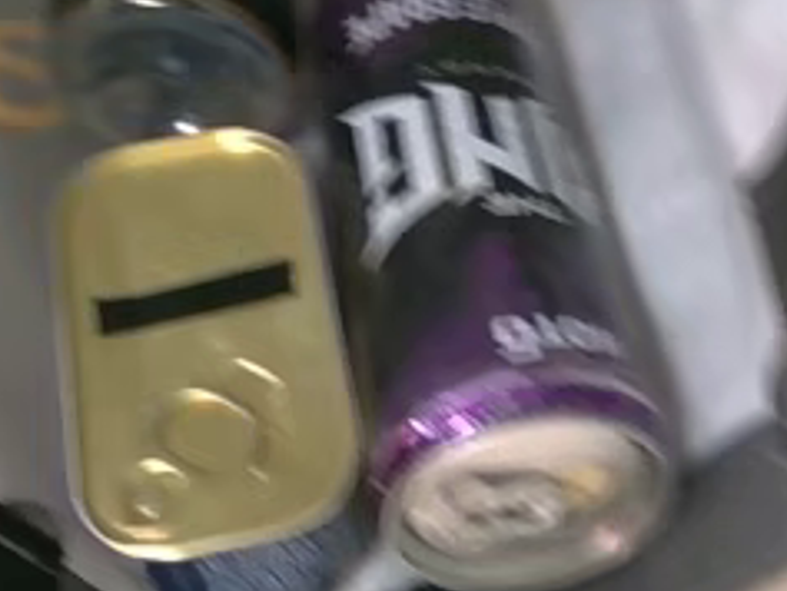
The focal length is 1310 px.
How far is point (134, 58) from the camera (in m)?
0.302
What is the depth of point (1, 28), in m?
0.346
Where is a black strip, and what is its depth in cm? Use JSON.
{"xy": [117, 317], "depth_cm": 27.2}
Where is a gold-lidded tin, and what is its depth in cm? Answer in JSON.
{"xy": [207, 373], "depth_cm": 26.6}
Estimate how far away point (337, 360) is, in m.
0.263
